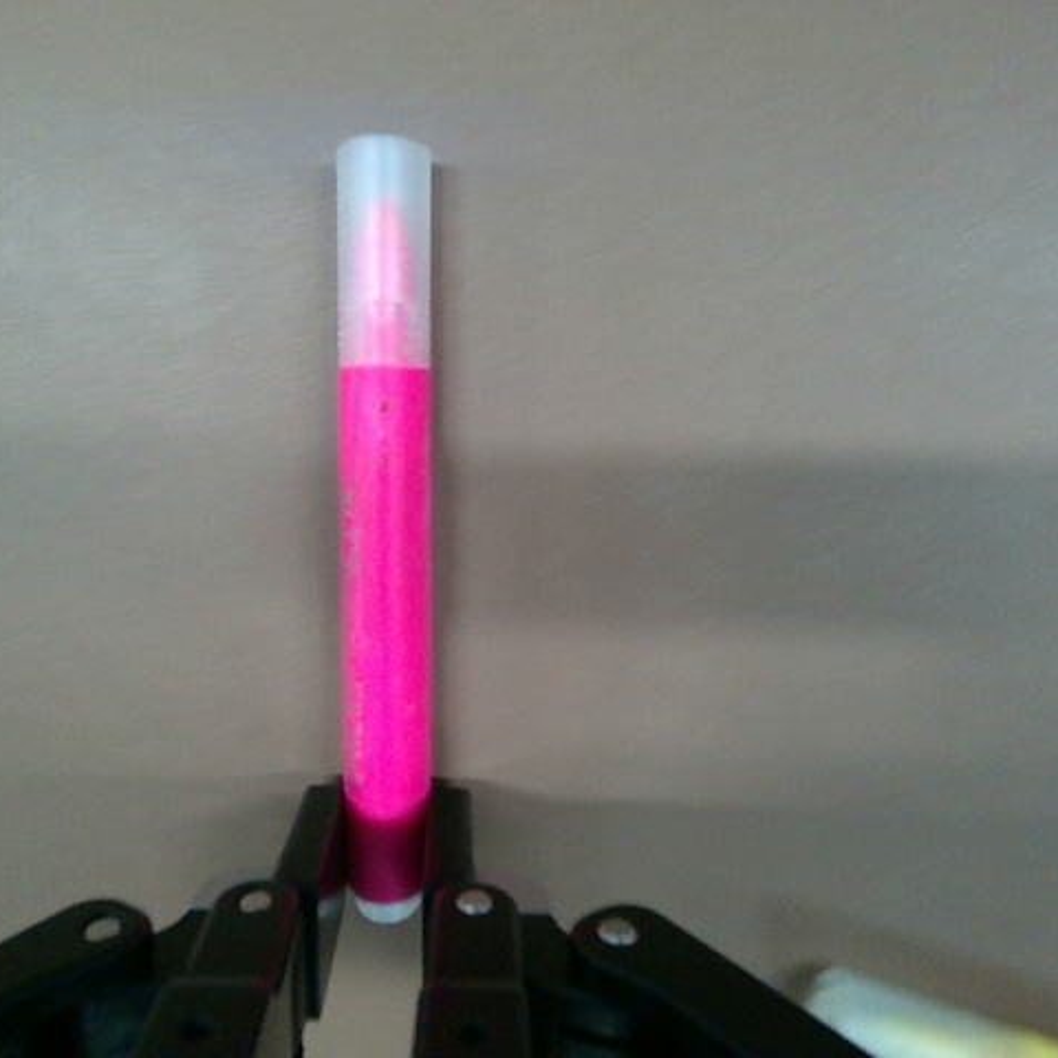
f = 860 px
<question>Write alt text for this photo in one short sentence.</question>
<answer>A black gripper with a bright pink, clear-capped marker between its fingers, above a plain grey surface.</answer>
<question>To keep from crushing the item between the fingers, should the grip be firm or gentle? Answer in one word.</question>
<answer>Gentle</answer>
<question>Please estimate the real-world length of the magenta pen at [386, 552], taking its longest visible dimension. Reply in plain English.</question>
<answer>The actual length of the magenta pen at [386, 552] is close to 0.130 m.</answer>
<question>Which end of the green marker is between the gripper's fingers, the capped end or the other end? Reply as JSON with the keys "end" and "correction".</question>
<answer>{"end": "the other end", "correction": "The marker between the fingers is bright pink, not green."}</answer>
